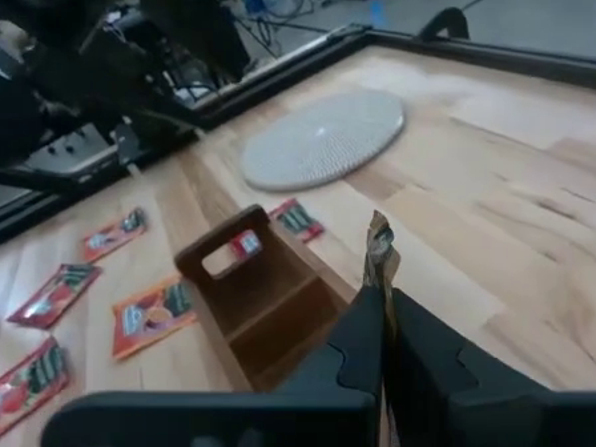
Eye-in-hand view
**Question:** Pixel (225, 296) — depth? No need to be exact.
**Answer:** 32 cm

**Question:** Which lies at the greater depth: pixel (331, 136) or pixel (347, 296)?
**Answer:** pixel (331, 136)

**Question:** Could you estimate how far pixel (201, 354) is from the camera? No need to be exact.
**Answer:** 31 cm

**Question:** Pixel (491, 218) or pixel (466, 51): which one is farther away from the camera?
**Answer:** pixel (466, 51)

